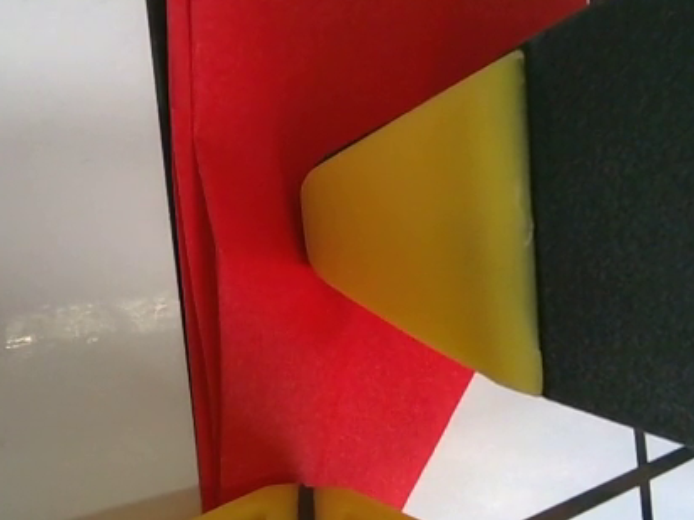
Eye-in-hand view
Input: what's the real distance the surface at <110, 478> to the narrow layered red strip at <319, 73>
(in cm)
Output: About 6.5 cm.
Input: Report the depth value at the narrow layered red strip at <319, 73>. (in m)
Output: About 0.102 m.
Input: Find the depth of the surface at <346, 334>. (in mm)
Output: About 103 mm.
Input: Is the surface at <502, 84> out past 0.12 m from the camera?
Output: No.
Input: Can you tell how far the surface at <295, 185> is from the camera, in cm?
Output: About 9.9 cm.
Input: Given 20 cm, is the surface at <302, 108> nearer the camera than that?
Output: Yes.
